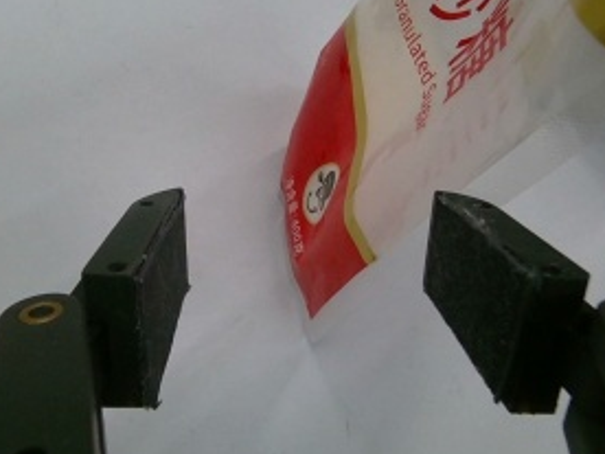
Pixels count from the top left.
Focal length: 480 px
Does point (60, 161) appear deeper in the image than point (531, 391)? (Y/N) Y.
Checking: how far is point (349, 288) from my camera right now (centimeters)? 14.8 centimeters.
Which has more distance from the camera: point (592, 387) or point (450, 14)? Point (450, 14).
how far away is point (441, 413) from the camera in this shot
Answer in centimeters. 18.7 centimeters.
